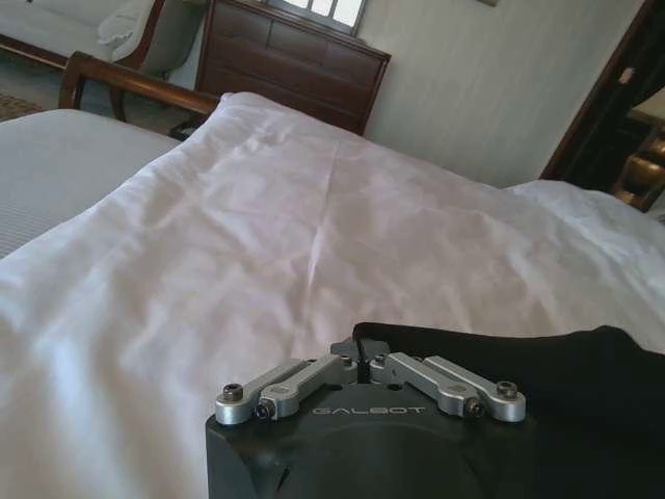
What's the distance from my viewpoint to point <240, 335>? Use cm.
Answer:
36.9 cm
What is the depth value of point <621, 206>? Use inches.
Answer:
55.1 in
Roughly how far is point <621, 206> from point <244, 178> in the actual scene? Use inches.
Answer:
52.9 in
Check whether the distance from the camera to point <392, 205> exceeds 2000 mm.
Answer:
No
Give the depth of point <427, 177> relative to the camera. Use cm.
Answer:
111.7 cm
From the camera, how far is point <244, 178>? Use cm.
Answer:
70.1 cm
